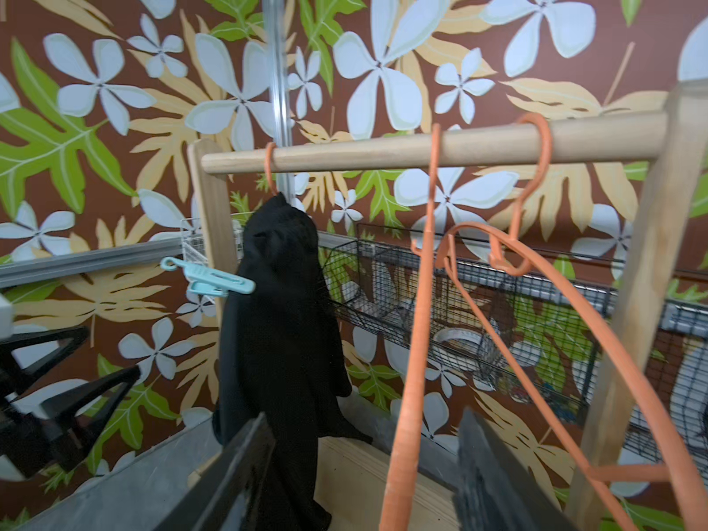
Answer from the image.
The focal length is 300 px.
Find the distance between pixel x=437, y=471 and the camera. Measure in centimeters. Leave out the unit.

60.6

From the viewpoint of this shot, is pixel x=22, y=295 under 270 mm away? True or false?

False.

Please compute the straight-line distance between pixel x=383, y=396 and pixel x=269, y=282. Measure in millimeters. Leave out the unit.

570

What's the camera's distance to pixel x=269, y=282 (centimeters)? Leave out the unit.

31.2

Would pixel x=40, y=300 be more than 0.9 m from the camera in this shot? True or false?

False.

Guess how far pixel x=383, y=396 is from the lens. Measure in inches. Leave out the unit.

30.3

